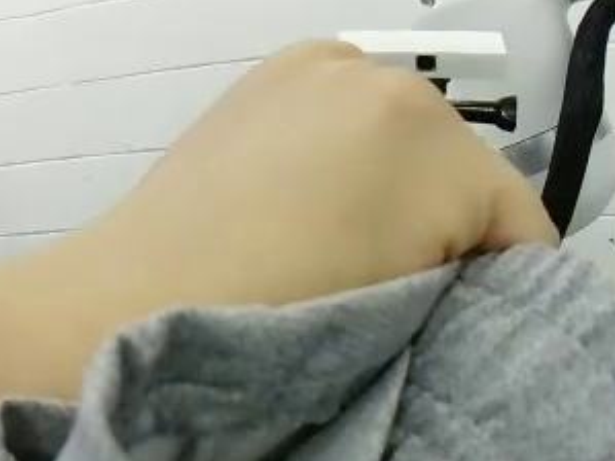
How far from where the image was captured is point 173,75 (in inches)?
68.95

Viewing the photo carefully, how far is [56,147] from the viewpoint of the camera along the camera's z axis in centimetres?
182.3

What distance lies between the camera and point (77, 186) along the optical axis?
1.827 m

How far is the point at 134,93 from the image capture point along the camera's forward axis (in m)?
1.773

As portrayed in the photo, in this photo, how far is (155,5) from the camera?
5.687 feet

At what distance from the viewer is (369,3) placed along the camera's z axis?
165.3 cm

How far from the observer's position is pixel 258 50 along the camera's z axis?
67.39 inches
